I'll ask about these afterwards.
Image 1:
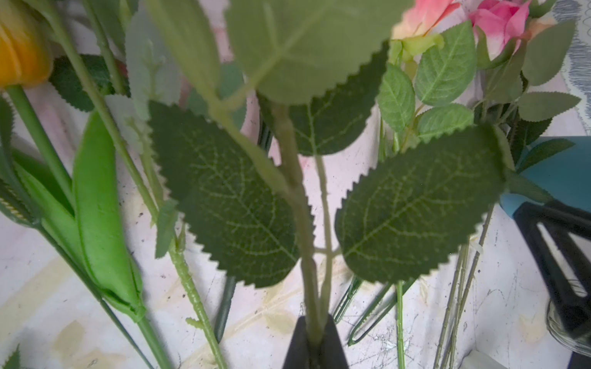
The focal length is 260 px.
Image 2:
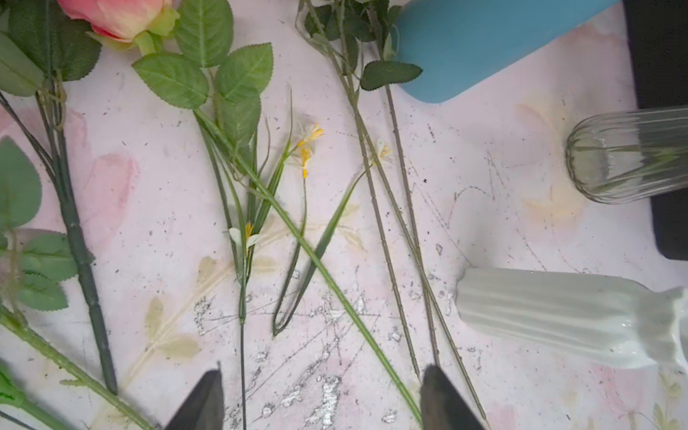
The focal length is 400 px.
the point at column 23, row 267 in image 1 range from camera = 0.138 metres.
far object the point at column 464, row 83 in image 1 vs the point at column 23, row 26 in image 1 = The point at column 464, row 83 in image 1.
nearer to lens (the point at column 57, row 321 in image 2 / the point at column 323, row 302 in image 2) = The point at column 57, row 321 in image 2.
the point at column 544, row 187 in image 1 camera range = 0.252 metres.
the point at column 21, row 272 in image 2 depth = 0.242 metres.
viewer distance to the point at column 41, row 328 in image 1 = 0.142 metres.
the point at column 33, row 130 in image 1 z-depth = 0.121 metres.
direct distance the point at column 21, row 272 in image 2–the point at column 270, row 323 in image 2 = 0.169 metres.
